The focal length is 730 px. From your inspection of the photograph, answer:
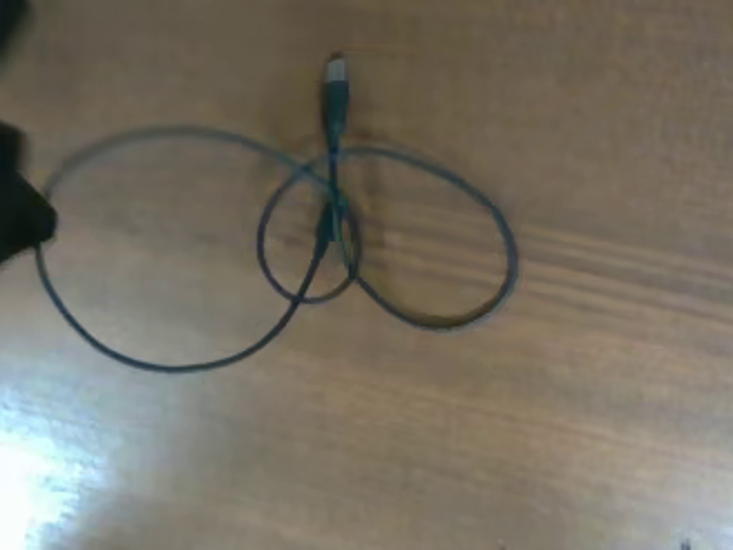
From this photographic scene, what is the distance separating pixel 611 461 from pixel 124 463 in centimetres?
30.2

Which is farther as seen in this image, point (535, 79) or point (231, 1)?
point (231, 1)

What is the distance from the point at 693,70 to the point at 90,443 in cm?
41.8

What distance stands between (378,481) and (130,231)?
0.218 meters

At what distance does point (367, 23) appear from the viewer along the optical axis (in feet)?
1.344

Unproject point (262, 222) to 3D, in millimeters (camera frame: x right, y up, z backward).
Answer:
(-62, 31, -431)

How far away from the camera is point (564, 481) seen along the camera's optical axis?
0.393 m

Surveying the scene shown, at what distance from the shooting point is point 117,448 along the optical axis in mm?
465

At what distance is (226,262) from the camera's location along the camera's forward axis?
0.438 metres

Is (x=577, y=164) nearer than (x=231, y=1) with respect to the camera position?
Yes

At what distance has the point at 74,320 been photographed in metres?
0.467

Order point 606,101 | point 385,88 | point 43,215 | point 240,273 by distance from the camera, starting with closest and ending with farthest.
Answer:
point 43,215 < point 606,101 < point 385,88 < point 240,273

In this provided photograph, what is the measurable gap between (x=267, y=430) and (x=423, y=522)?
0.354 feet

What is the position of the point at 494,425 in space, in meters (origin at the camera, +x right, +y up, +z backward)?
(0.071, -0.084, -0.402)

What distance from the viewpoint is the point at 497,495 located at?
403mm

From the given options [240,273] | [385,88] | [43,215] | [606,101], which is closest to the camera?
[43,215]

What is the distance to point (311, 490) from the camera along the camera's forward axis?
1.415ft

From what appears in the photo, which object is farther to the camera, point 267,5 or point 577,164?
point 267,5

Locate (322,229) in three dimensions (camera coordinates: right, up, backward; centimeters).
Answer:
(-2.6, 2.6, -42.1)

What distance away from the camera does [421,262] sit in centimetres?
40.8

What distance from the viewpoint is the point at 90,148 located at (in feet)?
1.504

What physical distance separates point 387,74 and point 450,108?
1.58 inches

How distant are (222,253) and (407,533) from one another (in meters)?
0.199
